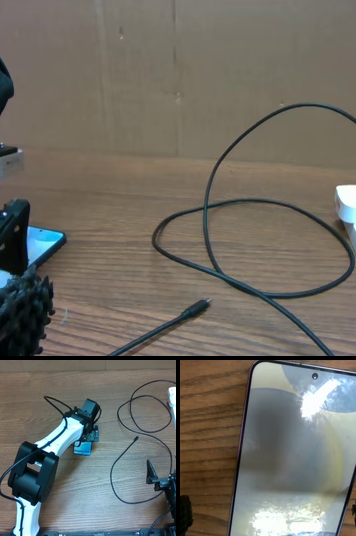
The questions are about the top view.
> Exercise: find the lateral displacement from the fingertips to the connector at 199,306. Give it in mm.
left 18 mm
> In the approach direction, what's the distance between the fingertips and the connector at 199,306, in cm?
15.6 cm
